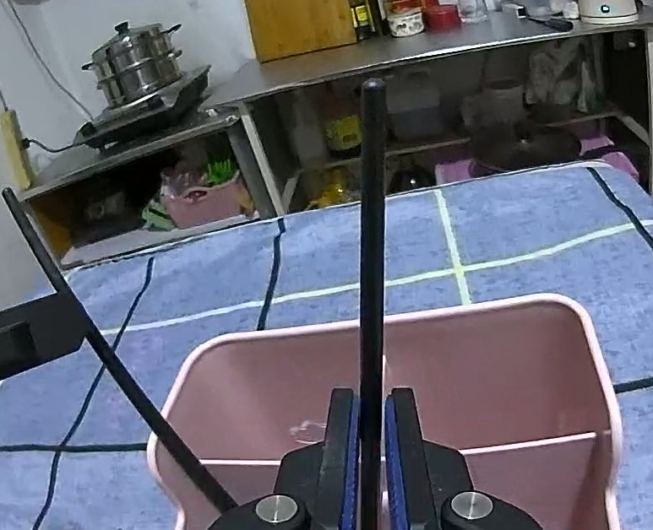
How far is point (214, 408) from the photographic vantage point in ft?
0.660

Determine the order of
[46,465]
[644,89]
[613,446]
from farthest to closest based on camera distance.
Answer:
[644,89]
[46,465]
[613,446]

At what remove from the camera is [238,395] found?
0.685ft

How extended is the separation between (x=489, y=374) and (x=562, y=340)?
0.100 feet

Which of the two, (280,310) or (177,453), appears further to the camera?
(280,310)

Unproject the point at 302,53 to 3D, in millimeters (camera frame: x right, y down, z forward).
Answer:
(-76, -621, 1442)

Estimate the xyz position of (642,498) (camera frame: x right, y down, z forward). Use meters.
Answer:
(0.158, 0.119, 0.209)

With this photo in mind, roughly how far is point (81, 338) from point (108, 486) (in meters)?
0.244

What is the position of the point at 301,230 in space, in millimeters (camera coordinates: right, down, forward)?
(-26, -35, 532)

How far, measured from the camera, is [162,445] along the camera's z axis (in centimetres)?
16.7

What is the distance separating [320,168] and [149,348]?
1.152m

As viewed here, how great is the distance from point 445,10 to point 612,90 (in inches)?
22.14

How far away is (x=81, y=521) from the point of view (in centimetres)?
30.5

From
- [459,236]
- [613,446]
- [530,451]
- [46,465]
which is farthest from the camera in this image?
[459,236]

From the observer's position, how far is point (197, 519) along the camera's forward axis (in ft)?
0.563

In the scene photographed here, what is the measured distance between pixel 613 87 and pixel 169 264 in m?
1.385

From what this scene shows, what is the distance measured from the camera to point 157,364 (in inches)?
16.98

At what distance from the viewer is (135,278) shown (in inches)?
22.41

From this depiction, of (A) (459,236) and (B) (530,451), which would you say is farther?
(A) (459,236)

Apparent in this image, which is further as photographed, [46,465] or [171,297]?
[171,297]

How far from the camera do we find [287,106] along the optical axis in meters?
1.431

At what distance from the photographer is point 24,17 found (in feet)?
4.480

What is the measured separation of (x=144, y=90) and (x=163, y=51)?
121mm
